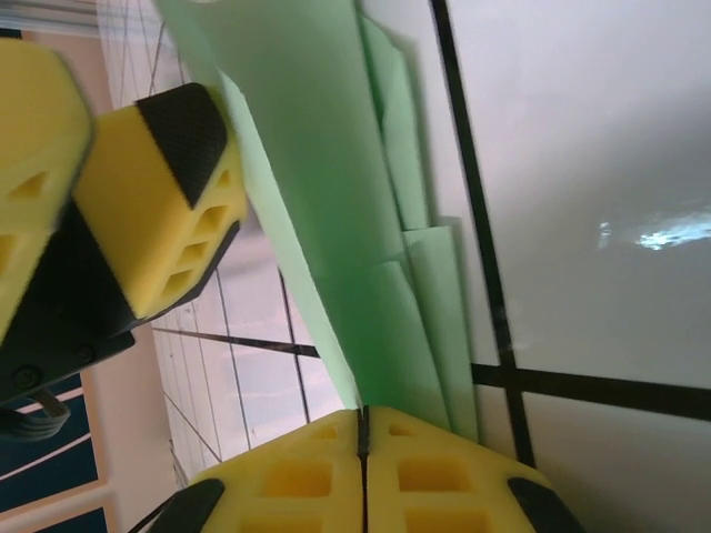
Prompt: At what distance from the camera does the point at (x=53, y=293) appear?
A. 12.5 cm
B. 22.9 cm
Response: A.

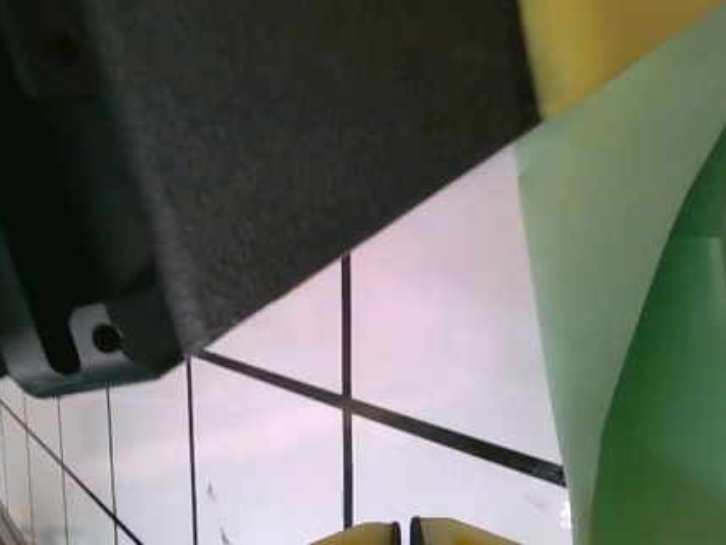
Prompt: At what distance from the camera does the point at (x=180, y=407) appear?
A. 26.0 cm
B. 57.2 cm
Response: A.

